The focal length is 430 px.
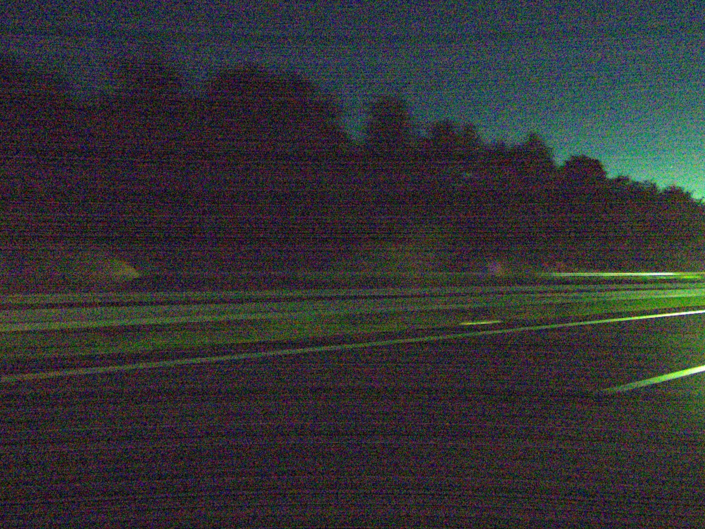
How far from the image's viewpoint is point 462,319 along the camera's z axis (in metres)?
11.6

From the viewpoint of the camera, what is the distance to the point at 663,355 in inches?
303

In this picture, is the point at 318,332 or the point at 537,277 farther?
the point at 537,277

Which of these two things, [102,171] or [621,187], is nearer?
[102,171]

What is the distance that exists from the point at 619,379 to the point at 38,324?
844 cm

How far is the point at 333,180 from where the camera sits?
41.5 m

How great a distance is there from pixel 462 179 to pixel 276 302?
4269 cm

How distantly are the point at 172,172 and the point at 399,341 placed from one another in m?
25.8

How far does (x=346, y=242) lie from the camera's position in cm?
3845

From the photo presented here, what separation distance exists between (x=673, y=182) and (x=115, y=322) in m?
94.6

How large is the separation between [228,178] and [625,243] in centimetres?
6138

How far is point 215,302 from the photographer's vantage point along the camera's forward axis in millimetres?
9593

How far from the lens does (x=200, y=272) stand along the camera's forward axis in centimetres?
2652

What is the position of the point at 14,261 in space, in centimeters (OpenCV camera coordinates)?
(-1942, -19, 2469)

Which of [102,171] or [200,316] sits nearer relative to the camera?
[200,316]

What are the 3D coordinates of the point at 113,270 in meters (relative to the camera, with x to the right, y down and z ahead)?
(-14.61, 0.33, 26.33)

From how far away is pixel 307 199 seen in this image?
3867cm

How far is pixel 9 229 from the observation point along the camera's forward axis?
84.3 feet

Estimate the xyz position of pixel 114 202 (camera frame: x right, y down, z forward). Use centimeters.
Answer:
(-1543, -386, 2794)

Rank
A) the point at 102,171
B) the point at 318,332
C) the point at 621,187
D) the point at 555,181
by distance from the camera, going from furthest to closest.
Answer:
the point at 621,187, the point at 555,181, the point at 102,171, the point at 318,332

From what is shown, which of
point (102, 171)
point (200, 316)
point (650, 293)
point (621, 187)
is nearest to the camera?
point (200, 316)

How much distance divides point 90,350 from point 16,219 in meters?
23.8

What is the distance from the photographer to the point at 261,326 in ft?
28.6
